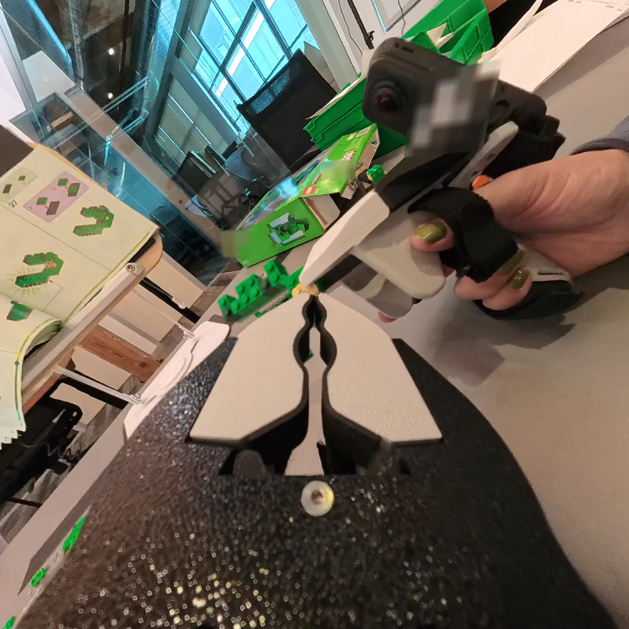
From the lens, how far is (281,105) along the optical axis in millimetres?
1221

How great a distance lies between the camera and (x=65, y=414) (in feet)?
6.215

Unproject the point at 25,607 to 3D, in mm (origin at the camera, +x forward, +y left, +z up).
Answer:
(298, 327, -331)

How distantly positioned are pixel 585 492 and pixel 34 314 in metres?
0.495

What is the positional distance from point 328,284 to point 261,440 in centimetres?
11.0

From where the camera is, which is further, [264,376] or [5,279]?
[5,279]

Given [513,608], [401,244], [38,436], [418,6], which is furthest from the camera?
[418,6]

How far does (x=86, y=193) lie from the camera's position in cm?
38.6

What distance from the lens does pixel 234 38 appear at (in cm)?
419.4

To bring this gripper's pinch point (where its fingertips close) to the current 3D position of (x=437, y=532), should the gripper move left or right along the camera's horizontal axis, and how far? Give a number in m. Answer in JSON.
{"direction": "right", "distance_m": 0.021}

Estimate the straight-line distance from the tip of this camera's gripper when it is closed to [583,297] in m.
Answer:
0.156

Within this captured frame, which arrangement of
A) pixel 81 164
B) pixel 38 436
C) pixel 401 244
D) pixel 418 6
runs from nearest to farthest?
pixel 401 244 → pixel 38 436 → pixel 418 6 → pixel 81 164

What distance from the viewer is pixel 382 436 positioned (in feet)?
0.211

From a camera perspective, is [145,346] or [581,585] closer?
[581,585]

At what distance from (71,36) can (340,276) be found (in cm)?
505.0

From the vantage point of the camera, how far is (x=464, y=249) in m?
0.122

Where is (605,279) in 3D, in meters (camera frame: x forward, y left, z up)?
(0.152, -0.168, 0.020)

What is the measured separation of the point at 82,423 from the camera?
308.2cm

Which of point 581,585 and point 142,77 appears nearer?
point 581,585

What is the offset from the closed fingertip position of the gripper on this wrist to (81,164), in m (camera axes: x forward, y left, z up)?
(3.263, 3.010, 1.930)

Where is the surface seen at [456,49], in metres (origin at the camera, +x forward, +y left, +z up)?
(0.393, -0.211, 0.394)

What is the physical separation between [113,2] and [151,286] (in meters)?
4.441

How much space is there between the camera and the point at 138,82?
14.162ft

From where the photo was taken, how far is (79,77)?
334.4cm

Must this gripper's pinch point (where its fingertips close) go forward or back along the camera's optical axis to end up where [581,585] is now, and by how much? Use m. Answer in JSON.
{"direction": "back", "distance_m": 0.101}

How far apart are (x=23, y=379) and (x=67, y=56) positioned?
4.389m

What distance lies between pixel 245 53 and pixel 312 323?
6065mm
